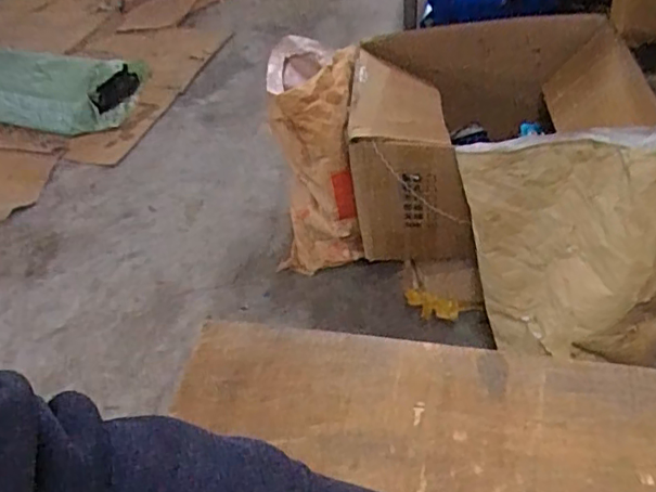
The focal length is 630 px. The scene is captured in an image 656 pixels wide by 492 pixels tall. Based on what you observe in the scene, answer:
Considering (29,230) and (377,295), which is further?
(29,230)

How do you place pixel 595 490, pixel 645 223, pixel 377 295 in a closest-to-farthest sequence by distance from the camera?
pixel 595 490
pixel 645 223
pixel 377 295

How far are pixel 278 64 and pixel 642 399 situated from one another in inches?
44.78

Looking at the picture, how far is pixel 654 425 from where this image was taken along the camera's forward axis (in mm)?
603

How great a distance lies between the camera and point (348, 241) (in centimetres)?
164.4

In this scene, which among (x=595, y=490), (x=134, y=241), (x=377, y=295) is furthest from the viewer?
(x=134, y=241)

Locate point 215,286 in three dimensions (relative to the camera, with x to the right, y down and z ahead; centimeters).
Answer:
(-31.5, 11.4, 176.0)

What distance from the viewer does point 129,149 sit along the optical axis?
2227 millimetres

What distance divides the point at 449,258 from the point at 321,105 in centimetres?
44.1

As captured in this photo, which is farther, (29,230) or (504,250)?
(29,230)

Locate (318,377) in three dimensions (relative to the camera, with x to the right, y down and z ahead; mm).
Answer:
(-10, 140, 670)

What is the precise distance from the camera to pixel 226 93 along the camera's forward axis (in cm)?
239.3

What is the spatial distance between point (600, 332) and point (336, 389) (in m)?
0.686

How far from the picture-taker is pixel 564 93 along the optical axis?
140.1 cm

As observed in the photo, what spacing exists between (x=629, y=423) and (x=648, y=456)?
0.112 ft

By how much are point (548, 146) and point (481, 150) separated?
0.114 meters

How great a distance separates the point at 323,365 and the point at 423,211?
26.85 inches

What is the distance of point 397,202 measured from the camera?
1303 millimetres

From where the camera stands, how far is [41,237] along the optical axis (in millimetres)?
1920

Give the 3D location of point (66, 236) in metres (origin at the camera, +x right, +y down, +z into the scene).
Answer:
(-0.791, -0.028, 1.905)

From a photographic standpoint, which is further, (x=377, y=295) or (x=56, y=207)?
(x=56, y=207)

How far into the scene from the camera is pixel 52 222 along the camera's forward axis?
1.937 metres

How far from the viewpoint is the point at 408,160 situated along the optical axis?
1223mm
